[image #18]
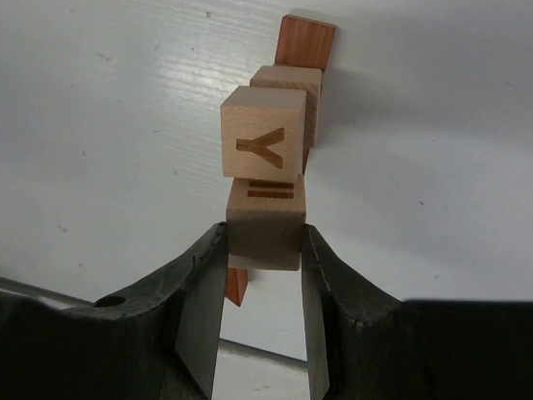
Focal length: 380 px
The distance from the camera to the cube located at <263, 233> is 14.7 cm.
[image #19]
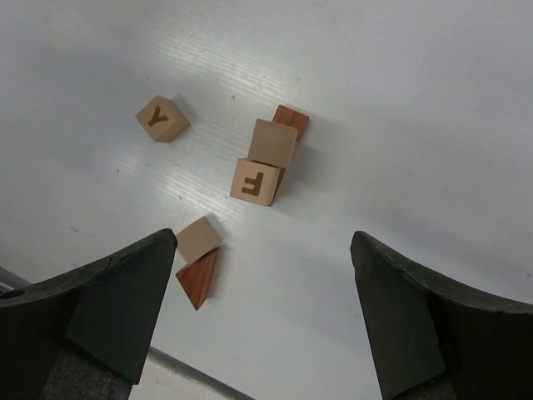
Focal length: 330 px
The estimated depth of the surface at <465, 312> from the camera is 6.1 cm.
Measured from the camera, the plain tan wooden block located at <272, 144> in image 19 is 24.0 cm away.
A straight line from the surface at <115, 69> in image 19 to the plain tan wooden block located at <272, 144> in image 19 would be 19.7 cm long.
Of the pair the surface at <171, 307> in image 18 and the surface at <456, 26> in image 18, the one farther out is the surface at <456, 26> in image 18.
